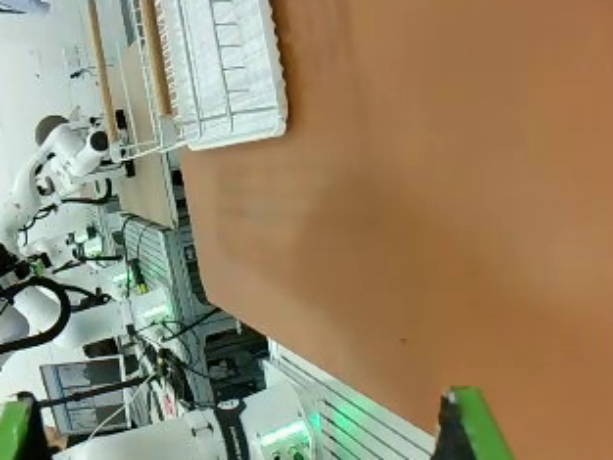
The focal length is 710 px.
Input: Between point column 580, row 276 and point column 18, row 8, which is nearer the lens?
Output: point column 580, row 276
Input: Estimate, in the real 3D scene, the distance from point column 330, row 40 to point column 18, row 8. Use meters. Digits only.
Output: 3.921
Input: Give the depth of point column 175, row 325 relative to the camera. Use meters. Digits only.
Output: 2.154
Input: Can you tell how far point column 608, row 138 is from the camera in meters? Digits only.
Output: 0.354
Input: Find the distance between point column 349, row 228 and the camera. Use meters. Digits only.
Output: 0.673
Input: Calculate the distance from point column 175, row 325 to point column 608, row 138. Use meters. Digits only.
Output: 1.917
Input: How far back from the lens is point column 418, row 296 in meters? Digits only.
Output: 0.575
